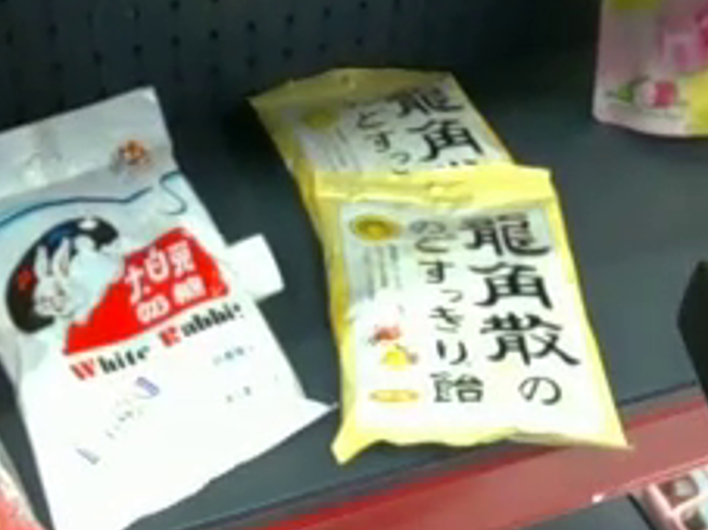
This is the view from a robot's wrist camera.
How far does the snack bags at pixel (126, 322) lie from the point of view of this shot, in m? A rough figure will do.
approximately 0.47m

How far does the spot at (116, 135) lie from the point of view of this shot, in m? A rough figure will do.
approximately 0.53m

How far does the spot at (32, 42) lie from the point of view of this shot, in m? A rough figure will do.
approximately 0.57m

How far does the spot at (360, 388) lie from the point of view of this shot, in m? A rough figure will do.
approximately 0.47m

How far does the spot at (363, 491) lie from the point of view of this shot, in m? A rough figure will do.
approximately 0.46m

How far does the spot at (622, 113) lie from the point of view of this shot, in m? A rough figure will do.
approximately 0.67m

